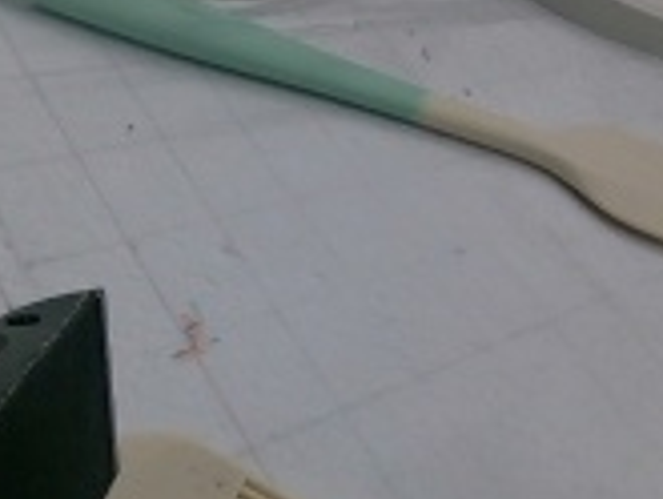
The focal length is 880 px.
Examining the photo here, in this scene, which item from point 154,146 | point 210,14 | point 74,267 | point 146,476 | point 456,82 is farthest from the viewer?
point 456,82

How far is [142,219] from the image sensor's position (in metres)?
0.170

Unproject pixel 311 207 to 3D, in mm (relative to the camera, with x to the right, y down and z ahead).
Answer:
(-4, -9, 188)

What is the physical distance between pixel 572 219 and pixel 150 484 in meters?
0.133

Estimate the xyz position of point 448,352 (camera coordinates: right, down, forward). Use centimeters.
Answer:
(2.3, 2.1, 17.5)

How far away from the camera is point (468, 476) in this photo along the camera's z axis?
0.156m

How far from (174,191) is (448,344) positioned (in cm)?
6.3

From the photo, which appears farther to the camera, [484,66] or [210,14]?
[484,66]

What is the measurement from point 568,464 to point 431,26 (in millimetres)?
139

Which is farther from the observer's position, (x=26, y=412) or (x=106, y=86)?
(x=106, y=86)

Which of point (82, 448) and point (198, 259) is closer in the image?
point (82, 448)

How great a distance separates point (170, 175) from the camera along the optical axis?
0.590 ft

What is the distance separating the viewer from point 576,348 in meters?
0.188

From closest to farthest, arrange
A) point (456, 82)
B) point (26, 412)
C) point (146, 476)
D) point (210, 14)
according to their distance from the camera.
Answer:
point (26, 412) → point (146, 476) → point (210, 14) → point (456, 82)

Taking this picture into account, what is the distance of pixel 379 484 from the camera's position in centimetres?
14.8

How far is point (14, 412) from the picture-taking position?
0.240ft

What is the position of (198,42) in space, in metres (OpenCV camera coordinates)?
(-0.030, -0.047, 0.204)

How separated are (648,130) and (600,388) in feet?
0.351

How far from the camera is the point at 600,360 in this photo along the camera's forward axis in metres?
0.189

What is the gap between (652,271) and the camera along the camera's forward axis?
21.6cm

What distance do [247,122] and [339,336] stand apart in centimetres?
5.9

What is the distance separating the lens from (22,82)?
18.3cm
